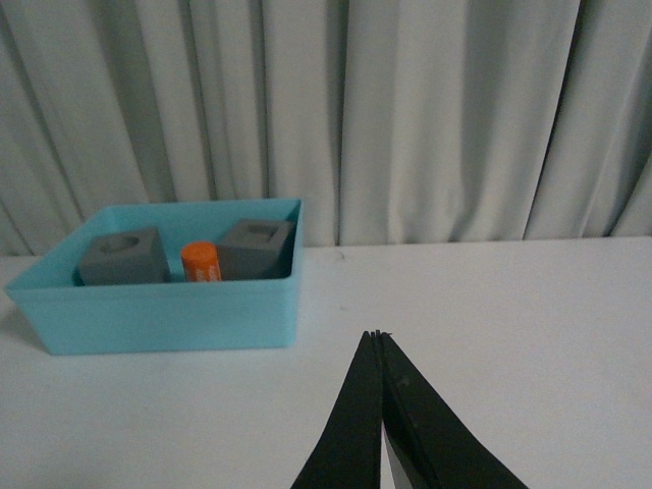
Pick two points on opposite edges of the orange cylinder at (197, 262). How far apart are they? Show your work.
Real size ≈ 4.3 cm
Endpoints: (183, 265), (217, 259)
Apparent size = √((217 - 183)² + (265 - 259)²) = 35 px
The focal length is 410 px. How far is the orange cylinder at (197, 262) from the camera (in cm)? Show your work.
Depth = focal length × real size / apparent size = 410 × 4.3 / 35 = 50.4 cm
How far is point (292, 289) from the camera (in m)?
0.45
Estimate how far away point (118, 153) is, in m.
0.61
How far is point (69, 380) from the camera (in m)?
0.46
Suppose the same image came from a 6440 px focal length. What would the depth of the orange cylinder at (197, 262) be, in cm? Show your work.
Depth = focal length × real size / apparent size = 6440 × 4.3 / 35 = 791.2 cm
